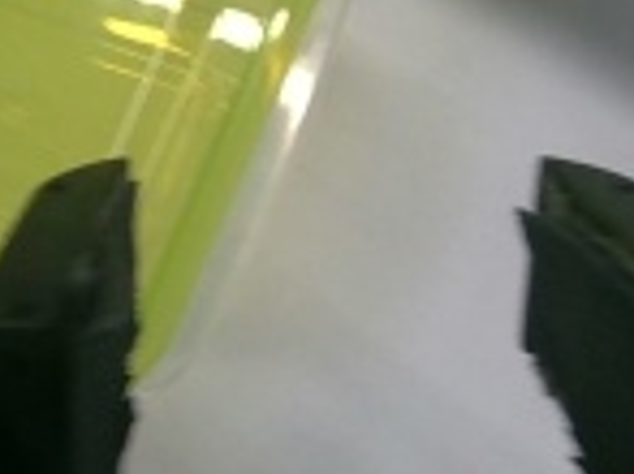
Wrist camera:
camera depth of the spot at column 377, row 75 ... 21.3 cm.
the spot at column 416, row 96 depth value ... 21.1 cm.
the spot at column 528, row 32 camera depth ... 21.0 cm.
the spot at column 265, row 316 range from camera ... 20.6 cm.
